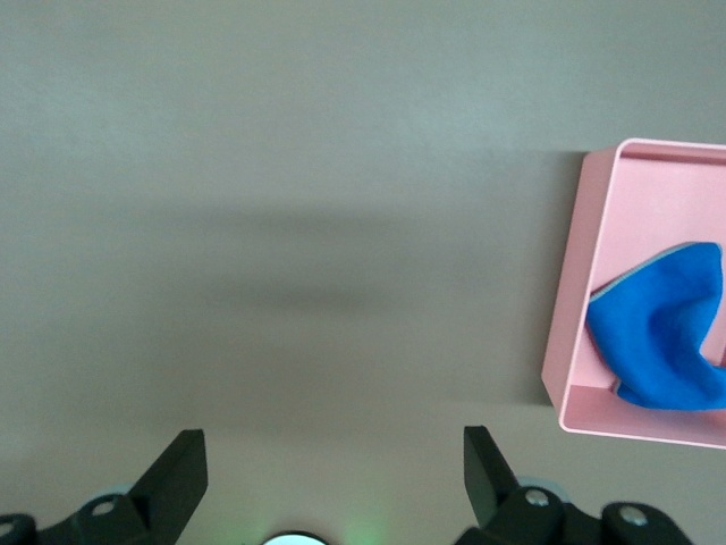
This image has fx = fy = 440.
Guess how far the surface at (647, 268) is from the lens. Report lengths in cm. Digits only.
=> 53.9
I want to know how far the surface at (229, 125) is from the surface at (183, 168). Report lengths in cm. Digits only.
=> 8.3
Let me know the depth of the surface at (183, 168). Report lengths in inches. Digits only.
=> 21.9
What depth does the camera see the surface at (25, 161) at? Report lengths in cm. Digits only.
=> 57.2
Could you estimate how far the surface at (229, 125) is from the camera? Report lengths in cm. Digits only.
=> 53.8
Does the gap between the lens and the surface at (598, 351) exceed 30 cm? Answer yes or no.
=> Yes
